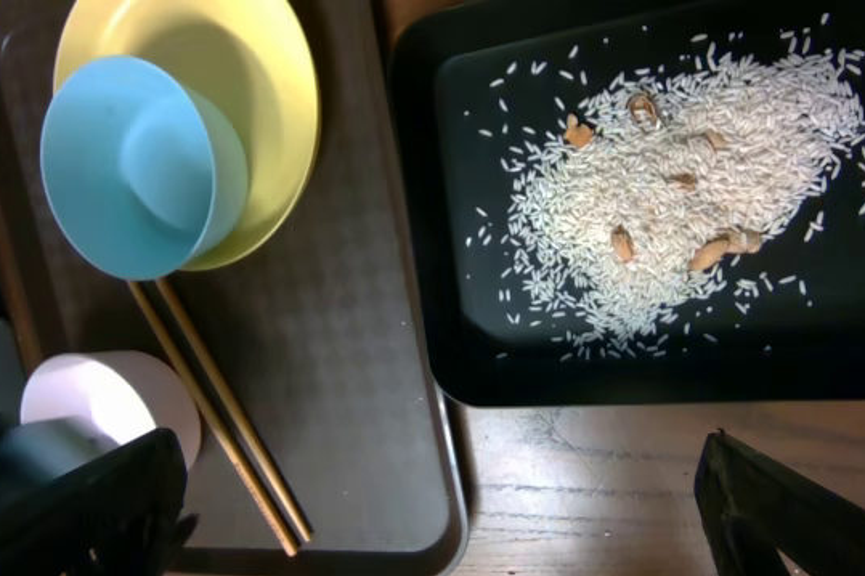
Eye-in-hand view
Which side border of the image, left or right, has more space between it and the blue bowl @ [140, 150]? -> right
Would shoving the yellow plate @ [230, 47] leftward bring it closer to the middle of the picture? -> no
